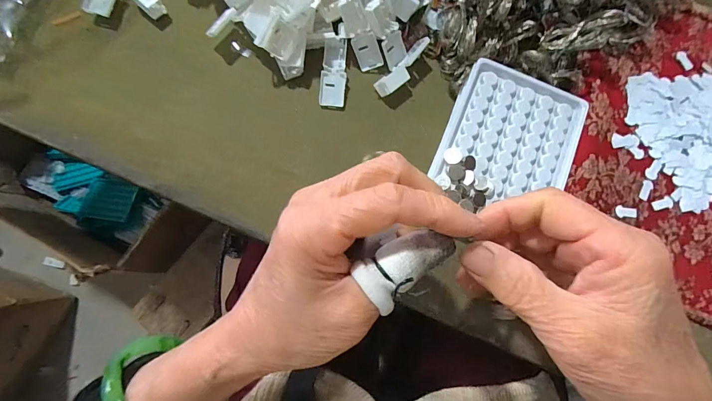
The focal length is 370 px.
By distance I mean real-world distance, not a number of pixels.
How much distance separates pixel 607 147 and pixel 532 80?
0.08m

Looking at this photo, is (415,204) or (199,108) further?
(199,108)

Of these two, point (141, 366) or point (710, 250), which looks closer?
point (141, 366)

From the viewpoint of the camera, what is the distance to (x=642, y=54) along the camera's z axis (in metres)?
0.32

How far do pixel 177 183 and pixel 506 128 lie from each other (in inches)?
10.00

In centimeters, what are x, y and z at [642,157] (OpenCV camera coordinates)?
(23.4, -3.5, 29.9)

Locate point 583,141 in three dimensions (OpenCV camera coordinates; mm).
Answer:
(182, -47, 293)

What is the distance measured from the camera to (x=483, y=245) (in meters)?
0.17

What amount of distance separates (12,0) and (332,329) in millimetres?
364

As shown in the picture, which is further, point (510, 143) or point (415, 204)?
point (510, 143)

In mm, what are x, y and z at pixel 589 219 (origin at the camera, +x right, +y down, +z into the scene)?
(101, 8, 158)

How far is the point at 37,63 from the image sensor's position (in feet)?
0.94

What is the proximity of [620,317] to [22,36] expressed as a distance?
0.43 m

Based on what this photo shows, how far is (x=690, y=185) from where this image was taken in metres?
0.30

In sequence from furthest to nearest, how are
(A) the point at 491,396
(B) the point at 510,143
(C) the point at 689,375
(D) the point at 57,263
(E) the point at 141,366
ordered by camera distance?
1. (D) the point at 57,263
2. (A) the point at 491,396
3. (B) the point at 510,143
4. (E) the point at 141,366
5. (C) the point at 689,375

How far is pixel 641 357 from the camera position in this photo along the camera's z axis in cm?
14.1

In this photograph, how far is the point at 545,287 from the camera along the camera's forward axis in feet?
0.51

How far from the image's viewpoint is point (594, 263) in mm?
154

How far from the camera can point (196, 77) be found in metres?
0.29

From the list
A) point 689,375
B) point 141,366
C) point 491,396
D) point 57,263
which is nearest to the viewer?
point 689,375

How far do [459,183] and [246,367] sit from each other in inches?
7.16

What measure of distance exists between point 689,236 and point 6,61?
1.811 feet

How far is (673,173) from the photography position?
29.8cm
